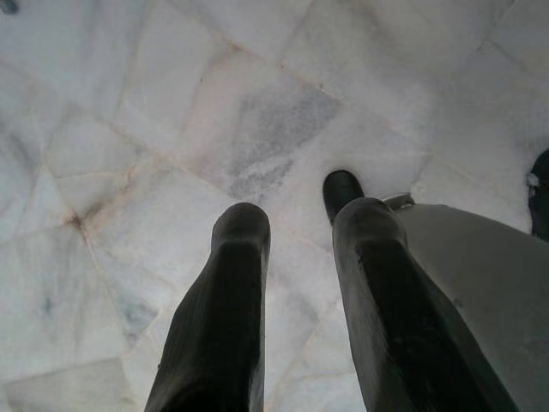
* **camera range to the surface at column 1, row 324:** 760 mm
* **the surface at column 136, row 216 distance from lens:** 662 mm
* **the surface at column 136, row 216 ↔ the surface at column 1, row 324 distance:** 424 mm
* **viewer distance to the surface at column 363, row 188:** 592 mm
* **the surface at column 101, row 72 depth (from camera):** 636 mm
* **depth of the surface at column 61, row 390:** 758 mm
